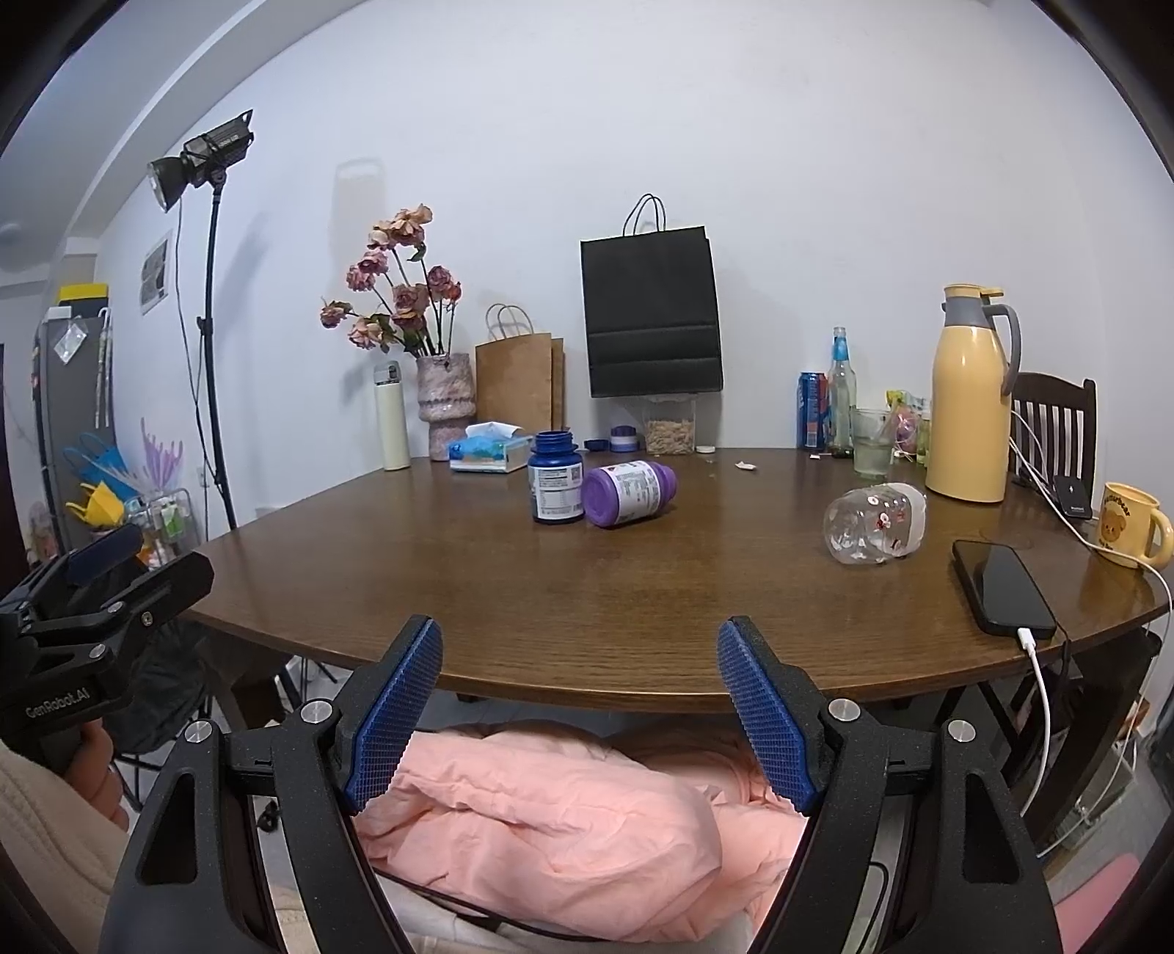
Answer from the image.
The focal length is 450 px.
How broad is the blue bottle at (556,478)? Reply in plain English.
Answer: The real-world width of the blue bottle at (556,478) is close to 6.0 cm.
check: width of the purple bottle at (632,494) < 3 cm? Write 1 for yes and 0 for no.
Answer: 0
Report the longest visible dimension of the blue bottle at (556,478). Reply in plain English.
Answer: The estimate for the length of the blue bottle at (556,478) is 10.2 cm.
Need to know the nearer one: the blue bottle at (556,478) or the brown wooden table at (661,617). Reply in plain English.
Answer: Of the two, the blue bottle at (556,478) and the brown wooden table, the one nearest the camera is the brown wooden table.
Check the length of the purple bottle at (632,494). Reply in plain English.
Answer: The physical length of the purple bottle at (632,494) comes to roughly 10.7 cm.
